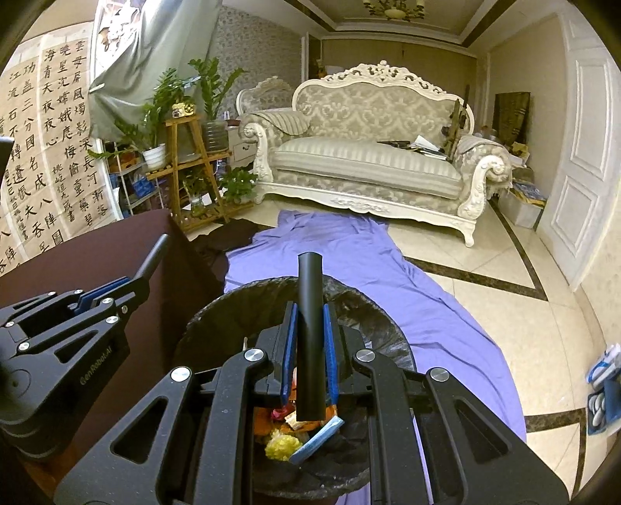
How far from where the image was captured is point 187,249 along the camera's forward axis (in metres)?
0.374

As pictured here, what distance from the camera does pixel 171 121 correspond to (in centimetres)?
102.2

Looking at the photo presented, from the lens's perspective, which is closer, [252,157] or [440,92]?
[440,92]

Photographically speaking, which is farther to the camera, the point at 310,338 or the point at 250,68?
the point at 250,68

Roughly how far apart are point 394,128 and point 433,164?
662 millimetres

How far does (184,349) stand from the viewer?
0.725ft

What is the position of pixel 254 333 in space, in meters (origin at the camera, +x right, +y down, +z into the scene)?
(-0.086, 0.123, 0.337)

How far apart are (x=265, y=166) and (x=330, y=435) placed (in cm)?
166.0

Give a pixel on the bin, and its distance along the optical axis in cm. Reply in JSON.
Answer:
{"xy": [217, 326], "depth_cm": 28.9}

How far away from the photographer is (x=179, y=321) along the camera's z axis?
0.225 meters

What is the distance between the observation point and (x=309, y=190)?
5.246 feet

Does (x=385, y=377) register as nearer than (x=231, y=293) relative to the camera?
Yes

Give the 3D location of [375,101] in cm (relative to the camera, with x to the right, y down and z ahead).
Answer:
(53.1, -123.9, 165.4)

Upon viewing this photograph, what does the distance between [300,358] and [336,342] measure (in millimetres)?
26

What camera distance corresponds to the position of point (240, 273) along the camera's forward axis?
1157 mm

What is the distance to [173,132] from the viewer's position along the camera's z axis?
105.1 centimetres

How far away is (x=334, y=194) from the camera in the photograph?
5.071ft

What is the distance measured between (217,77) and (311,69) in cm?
394.1
